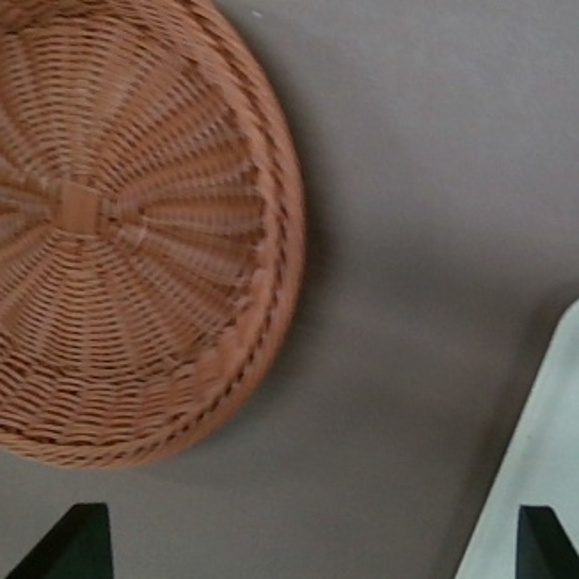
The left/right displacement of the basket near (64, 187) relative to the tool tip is seventeen centimetres left.
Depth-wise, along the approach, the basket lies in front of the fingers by twenty-six centimetres.
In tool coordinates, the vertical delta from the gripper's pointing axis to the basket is seven centimetres up.
